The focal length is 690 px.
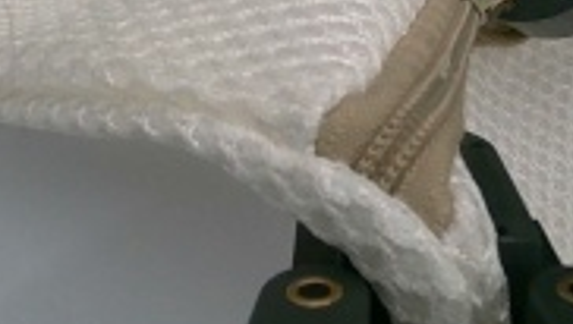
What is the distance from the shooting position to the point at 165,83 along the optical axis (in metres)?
0.08

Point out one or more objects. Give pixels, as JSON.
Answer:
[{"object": "beige zipper", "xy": [414, 105]}]

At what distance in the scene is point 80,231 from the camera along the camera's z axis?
0.435 ft

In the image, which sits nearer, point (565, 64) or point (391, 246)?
point (391, 246)

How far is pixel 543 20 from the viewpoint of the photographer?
12.7 centimetres

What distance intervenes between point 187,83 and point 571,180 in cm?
10.5

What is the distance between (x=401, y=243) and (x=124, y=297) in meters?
0.07

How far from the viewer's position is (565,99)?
156mm

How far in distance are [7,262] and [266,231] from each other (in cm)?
4.7

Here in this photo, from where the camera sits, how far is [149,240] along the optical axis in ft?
0.44

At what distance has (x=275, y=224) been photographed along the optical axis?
133 millimetres

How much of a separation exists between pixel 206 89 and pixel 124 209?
2.49 inches

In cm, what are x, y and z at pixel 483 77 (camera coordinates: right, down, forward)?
(4.6, -2.0, 15.5)

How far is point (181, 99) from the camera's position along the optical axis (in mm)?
80

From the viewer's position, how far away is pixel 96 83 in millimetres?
82

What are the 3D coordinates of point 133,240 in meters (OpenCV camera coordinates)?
(-0.029, 0.015, 0.133)
